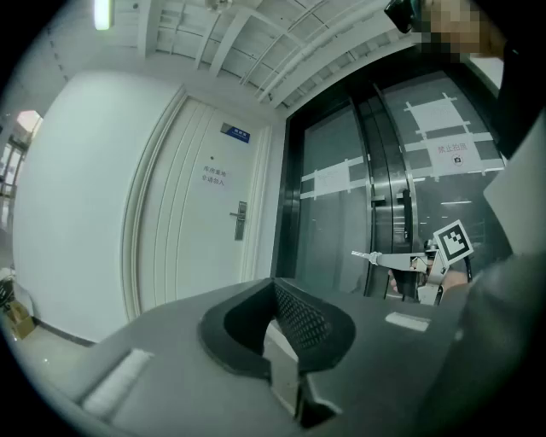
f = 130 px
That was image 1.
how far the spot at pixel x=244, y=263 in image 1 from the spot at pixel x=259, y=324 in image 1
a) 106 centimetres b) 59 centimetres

a)

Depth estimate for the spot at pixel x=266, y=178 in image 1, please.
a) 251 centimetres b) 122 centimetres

b)

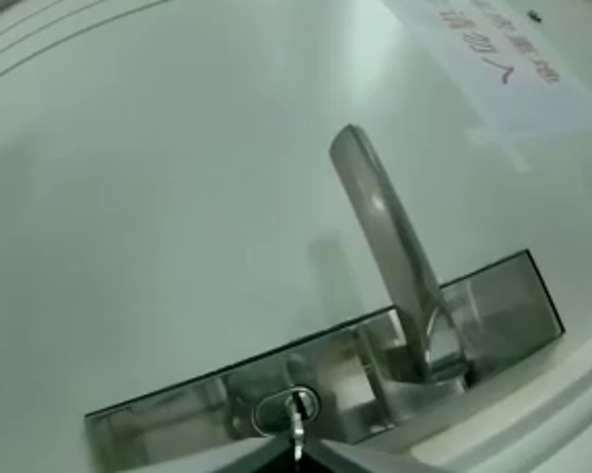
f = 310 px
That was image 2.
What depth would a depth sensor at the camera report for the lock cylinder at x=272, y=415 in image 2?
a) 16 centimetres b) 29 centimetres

a)

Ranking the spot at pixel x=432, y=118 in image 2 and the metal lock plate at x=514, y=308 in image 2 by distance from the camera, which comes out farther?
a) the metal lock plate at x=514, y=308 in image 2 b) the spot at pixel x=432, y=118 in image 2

b)

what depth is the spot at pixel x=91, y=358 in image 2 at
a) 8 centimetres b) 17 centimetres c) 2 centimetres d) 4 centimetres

b)

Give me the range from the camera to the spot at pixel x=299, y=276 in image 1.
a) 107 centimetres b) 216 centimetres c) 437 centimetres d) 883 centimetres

a)

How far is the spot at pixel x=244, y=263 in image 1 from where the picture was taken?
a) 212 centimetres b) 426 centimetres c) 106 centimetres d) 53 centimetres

c)

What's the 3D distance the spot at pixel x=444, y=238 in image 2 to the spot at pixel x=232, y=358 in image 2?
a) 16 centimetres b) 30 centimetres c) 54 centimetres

a)

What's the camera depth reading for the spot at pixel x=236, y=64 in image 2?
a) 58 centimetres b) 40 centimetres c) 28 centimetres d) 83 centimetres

c)

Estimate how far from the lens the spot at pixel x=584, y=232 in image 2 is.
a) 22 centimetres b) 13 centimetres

a)

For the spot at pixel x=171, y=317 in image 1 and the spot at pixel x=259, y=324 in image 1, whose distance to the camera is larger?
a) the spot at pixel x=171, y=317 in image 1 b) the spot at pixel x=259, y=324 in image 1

b)

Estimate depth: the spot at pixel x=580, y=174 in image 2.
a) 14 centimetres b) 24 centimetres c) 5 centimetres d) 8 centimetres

b)

